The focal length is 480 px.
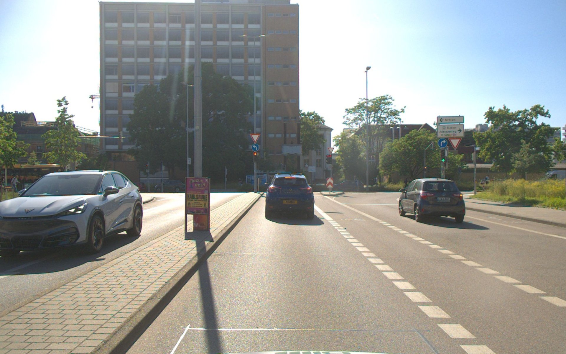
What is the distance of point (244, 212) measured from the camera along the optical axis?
17892 mm

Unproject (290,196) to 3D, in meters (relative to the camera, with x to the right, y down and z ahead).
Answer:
(0.10, 0.76, 16.61)

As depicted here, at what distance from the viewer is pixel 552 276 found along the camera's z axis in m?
7.78

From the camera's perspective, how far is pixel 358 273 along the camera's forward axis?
7703mm

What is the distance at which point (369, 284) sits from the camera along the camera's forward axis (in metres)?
7.00

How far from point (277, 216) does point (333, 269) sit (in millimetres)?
10095

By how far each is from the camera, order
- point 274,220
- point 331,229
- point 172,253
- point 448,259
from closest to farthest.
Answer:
point 172,253
point 448,259
point 331,229
point 274,220

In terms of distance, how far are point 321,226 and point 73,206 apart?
7.74 metres

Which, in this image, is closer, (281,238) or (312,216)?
(281,238)

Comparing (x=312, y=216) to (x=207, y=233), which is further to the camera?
(x=312, y=216)

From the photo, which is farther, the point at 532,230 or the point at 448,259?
the point at 532,230

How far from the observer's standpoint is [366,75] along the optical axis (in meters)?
50.7

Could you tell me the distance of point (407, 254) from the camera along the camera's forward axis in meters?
9.77

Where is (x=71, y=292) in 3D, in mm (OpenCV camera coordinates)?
(-2607, 1355, 5730)

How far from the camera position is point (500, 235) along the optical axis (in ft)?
43.2

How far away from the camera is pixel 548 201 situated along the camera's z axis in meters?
22.5

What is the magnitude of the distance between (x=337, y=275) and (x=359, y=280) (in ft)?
1.62

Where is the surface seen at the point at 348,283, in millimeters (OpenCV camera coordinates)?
(888, 1533, 7014)

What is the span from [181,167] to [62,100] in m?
46.9

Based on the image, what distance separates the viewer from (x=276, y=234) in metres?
12.4

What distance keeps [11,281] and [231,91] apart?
7430 centimetres

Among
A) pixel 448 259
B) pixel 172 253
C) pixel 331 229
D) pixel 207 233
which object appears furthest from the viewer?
pixel 331 229

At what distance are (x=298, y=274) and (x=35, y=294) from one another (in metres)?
3.68
